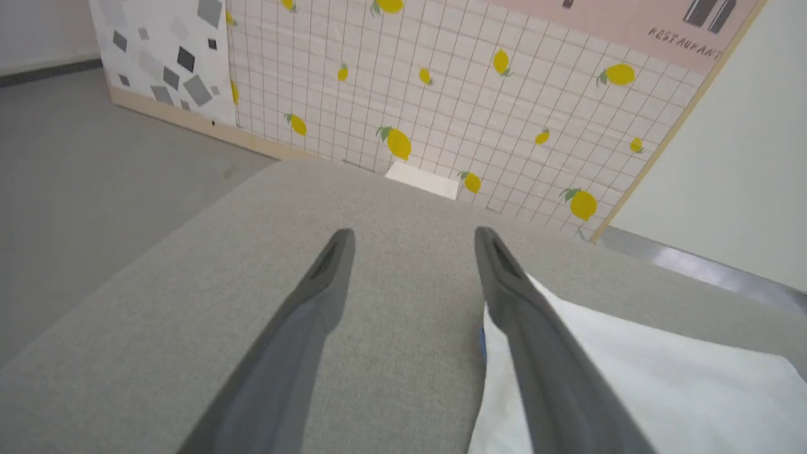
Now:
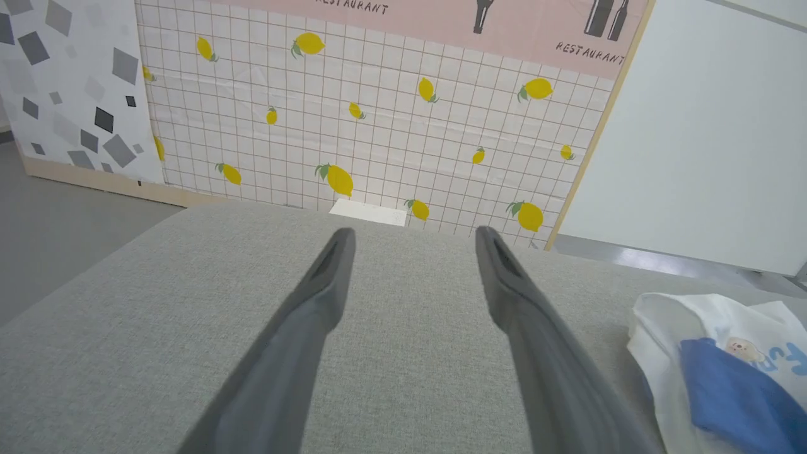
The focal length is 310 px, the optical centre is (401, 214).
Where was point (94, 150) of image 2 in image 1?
[175, 87]
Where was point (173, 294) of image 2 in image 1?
[284, 242]
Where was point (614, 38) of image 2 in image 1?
[715, 30]
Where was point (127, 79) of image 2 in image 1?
[211, 22]
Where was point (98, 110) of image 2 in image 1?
[181, 49]
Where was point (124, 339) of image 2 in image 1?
[253, 274]
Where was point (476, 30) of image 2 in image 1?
[566, 4]
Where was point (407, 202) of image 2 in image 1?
[461, 173]
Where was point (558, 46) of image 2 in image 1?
[652, 32]
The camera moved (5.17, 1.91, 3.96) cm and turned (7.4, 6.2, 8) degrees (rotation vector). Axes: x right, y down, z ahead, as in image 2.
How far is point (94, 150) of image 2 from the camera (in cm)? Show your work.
Match in image 1: (175, 87)
Lens distortion: too large to triangulate
Depth by eye ≈ 99.0 cm
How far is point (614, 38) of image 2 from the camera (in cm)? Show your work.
Match in image 1: (715, 30)
Lens distortion: too large to triangulate
Depth by eye ≈ 73.6 cm
